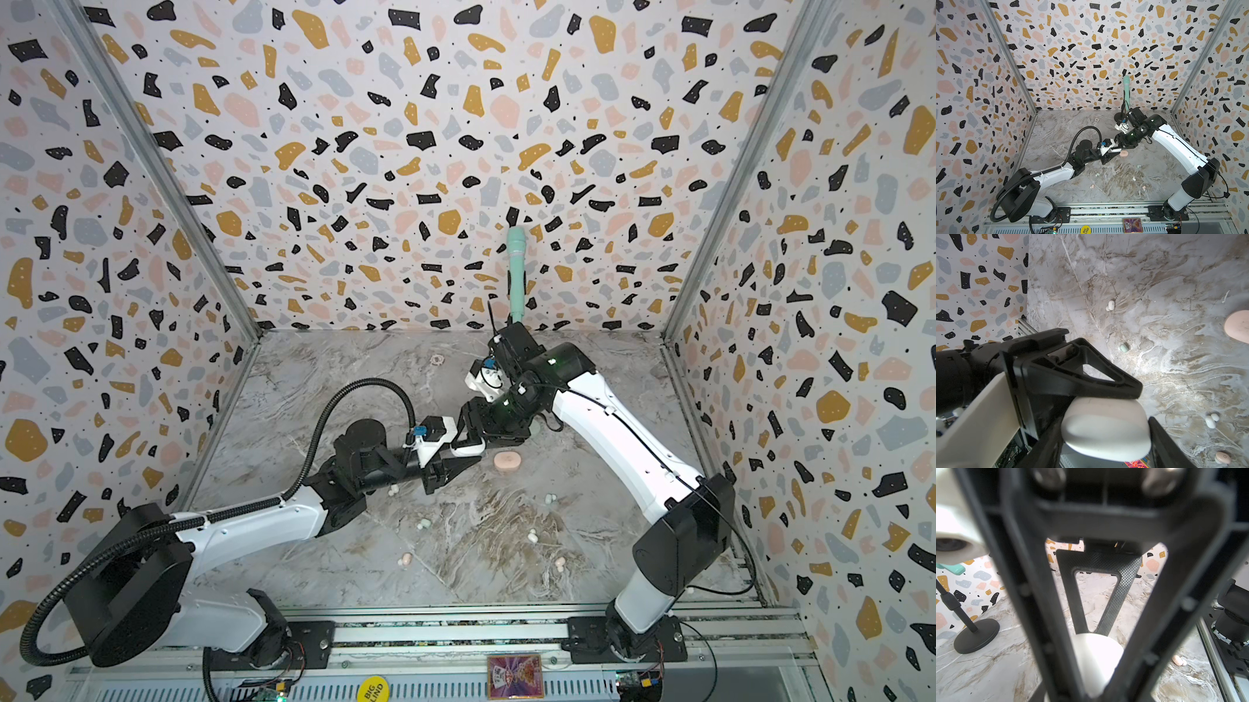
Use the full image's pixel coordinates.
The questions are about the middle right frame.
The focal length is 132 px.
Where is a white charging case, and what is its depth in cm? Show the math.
Location: (1107, 422)
Edge pixels: (1061, 427), (1150, 432)
Apparent span = √((1150 - 1061)² + (432 - 427)²) = 89 px
True span ≈ 5.6 cm
Distance from the camera = focal length · true span / apparent span = 132 · 5.6 / 89 = 8.3 cm
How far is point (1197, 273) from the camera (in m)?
0.227
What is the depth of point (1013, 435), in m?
0.109
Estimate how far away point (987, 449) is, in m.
0.085
